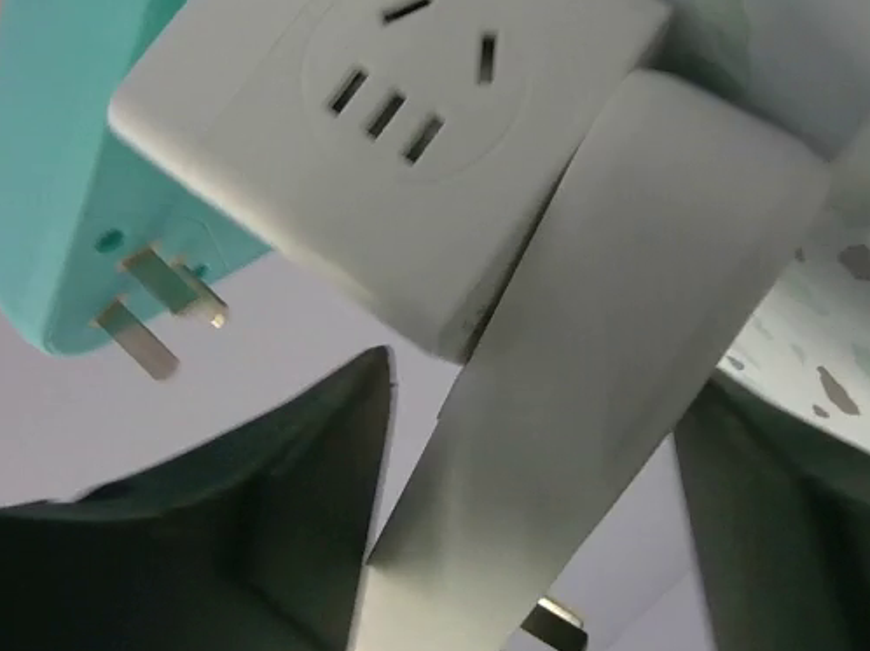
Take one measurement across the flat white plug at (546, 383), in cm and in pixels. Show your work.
Actual size ~ 2.9 cm
Opposite edges: (480, 341), (652, 452)
Size in pixels = sqrt((652 - 480)**2 + (452 - 341)**2) = 205 px
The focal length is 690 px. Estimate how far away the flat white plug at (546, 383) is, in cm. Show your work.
Depth = focal length * actual size / size in pixels = 690 * 2.9 / 205 = 9.8 cm
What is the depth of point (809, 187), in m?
0.09
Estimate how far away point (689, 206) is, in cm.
9.1
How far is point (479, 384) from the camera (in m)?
0.10
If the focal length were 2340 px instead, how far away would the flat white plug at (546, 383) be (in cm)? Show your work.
Depth = focal length * actual size / size in pixels = 2340 * 2.9 / 205 = 33.1 cm
